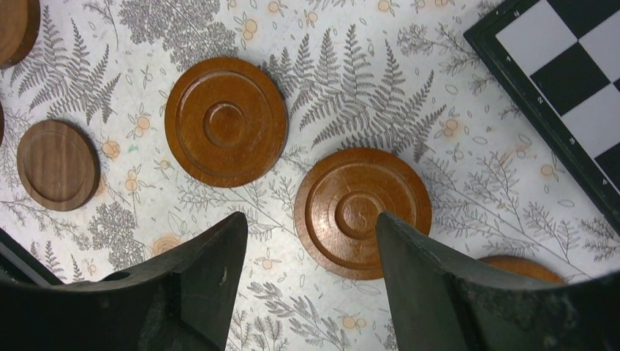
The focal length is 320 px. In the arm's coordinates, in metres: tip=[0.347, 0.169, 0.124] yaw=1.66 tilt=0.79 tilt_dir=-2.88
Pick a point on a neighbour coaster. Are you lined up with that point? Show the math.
Neighbour coaster: at (226, 121)
Where the gripper would land if lowered vertically: (337, 187)
Error right in the image ≈ -0.096 m
Error up in the image ≈ 0.056 m
Image right, in the arm's axes = (cos(yaw), sin(yaw)) = (cos(1.66), sin(1.66)) = (-0.089, 0.996)
Image up, in the arm's axes = (-sin(yaw), cos(yaw)) = (-0.996, -0.089)
Move = error right × image right + error up × image up = -0.096 × (-0.089, 0.996) + 0.056 × (-0.996, -0.089) = (-0.047, -0.101) m
New position = tip + move = (0.347, 0.169) + (-0.047, -0.101) = (0.300, 0.068) m
Length of the move = √((-0.047)² + (-0.101)²) = 0.111 m
Lined up (within 0.02 m)? 0.111 ≥ 0.02, so no
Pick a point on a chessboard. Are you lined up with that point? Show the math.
Chessboard: at (563, 88)
Where the gripper would land if lowered vertically: (337, 187)
Error right in the image ≈ 0.155 m
Error up in the image ≈ 0.070 m
Image right, in the arm's axes = (cos(yaw), sin(yaw)) = (cos(1.66), sin(1.66)) = (-0.089, 0.996)
Image up, in the arm's axes = (-sin(yaw), cos(yaw)) = (-0.996, -0.089)
Move = error right × image right + error up × image up = 0.155 × (-0.089, 0.996) + 0.070 × (-0.996, -0.089) = (-0.084, 0.148) m
New position = tip + move = (0.347, 0.169) + (-0.084, 0.148) = (0.263, 0.317) m
Length of the move = √((-0.084)² + 0.148²) = 0.170 m
Lined up (within 0.02 m)? 0.170 ≥ 0.02, so no
